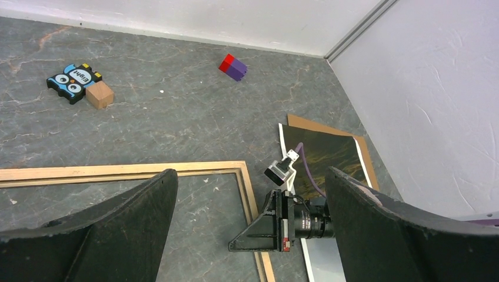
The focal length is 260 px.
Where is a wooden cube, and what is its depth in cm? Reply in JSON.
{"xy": [99, 95], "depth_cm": 41.6}
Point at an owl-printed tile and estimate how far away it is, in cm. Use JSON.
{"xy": [73, 82], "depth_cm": 41.4}
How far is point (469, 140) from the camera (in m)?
0.66
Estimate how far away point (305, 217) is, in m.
0.42
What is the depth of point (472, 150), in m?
0.66
